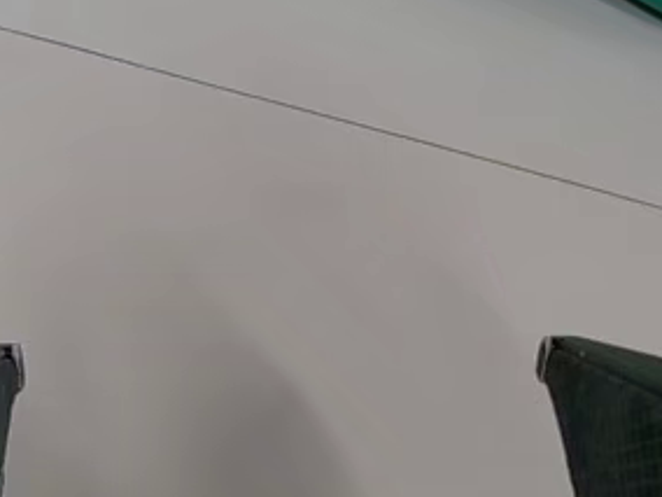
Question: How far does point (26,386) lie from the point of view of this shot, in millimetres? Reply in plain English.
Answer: Its depth is about 135 mm.

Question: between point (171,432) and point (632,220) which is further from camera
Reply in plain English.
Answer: Point (632,220), by depth.

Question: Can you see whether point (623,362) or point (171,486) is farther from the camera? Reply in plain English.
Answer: Point (171,486).

